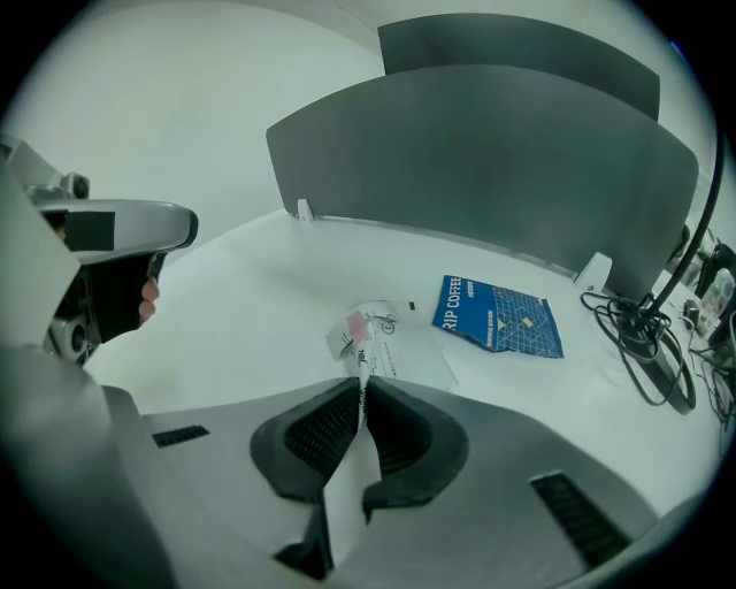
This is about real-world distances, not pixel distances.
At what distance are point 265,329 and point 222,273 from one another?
0.668 feet

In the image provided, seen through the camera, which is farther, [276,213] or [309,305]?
[276,213]

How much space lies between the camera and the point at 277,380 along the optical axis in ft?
0.396

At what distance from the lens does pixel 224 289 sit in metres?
0.225

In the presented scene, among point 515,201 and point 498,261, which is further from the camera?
point 498,261

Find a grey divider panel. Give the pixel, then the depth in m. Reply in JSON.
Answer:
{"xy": [495, 151], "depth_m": 0.149}

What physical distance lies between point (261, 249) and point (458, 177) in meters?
0.370

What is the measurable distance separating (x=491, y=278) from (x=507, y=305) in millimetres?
56

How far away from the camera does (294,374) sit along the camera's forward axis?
0.408 feet

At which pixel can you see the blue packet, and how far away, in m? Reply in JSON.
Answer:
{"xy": [497, 316], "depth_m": 0.132}

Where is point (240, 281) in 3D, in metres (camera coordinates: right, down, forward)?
(-0.193, -0.014, 0.237)

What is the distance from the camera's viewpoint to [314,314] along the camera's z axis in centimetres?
17.2

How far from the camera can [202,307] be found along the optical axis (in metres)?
0.198

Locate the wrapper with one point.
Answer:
(380, 341)

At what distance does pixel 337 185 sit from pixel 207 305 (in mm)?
314

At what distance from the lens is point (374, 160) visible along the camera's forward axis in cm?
24.8

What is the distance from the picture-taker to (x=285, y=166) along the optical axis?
0.358 metres

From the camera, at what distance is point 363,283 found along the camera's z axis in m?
0.202

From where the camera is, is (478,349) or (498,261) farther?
(498,261)

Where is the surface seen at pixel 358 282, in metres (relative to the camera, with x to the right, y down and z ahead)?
(-0.008, -0.010, 0.204)
